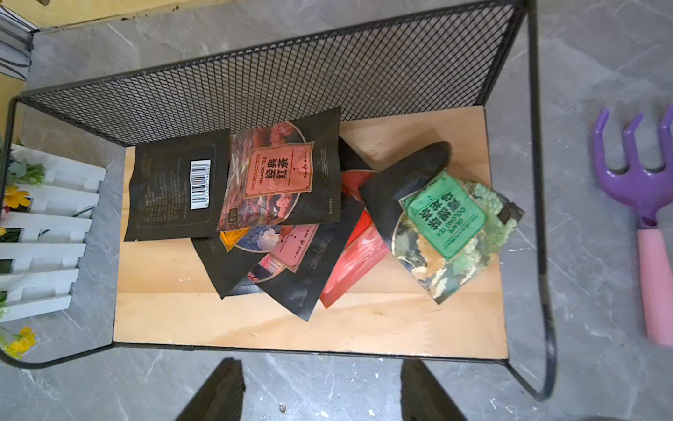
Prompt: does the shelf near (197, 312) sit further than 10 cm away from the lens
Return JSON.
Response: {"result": true}

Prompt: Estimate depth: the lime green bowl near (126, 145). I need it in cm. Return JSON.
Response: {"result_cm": null}

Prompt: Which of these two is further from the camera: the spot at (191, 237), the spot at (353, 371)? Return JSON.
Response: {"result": "spot at (353, 371)"}

